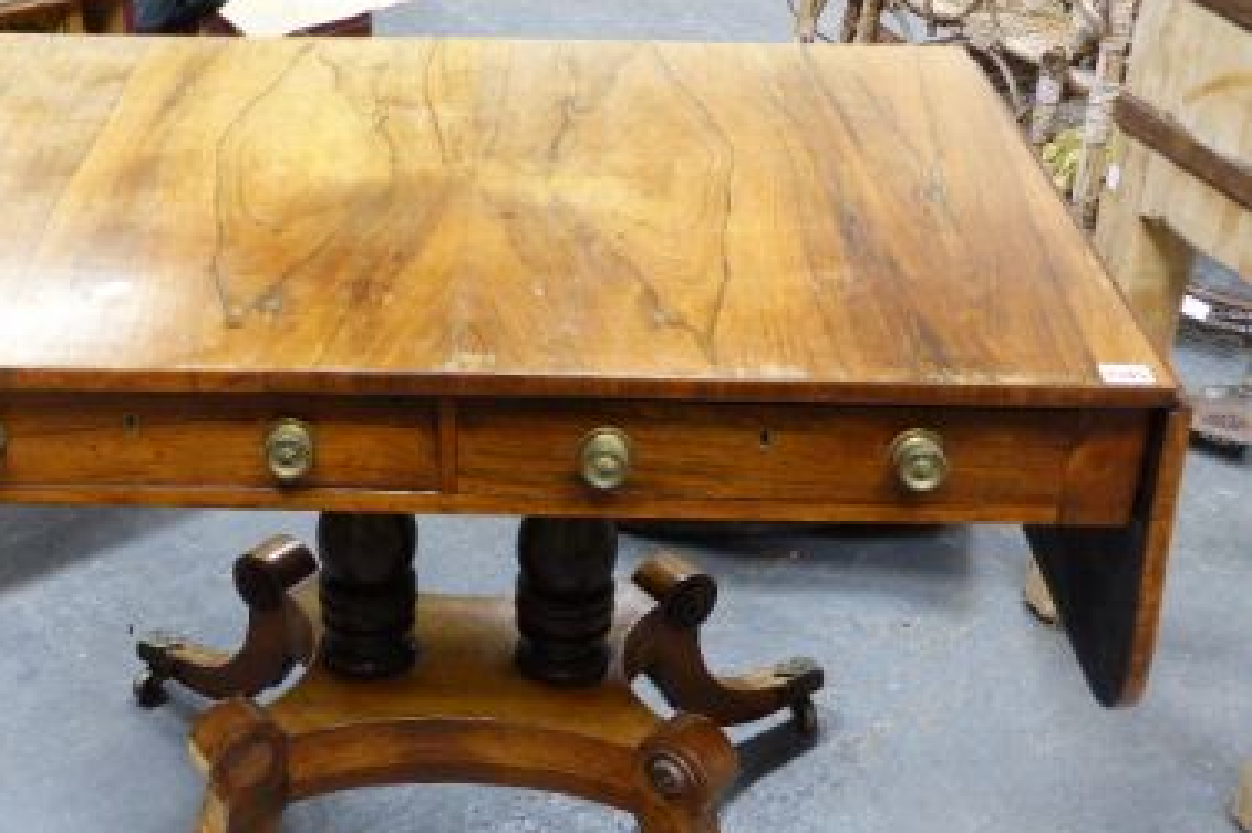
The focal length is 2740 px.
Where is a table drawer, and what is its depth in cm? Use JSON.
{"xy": [805, 462], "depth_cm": 182.0}
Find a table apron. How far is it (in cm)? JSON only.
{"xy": [456, 456], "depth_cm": 183.1}
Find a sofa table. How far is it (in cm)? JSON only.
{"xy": [463, 386], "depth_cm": 178.0}
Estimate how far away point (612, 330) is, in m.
1.83
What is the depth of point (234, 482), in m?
1.84
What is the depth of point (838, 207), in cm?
199.9
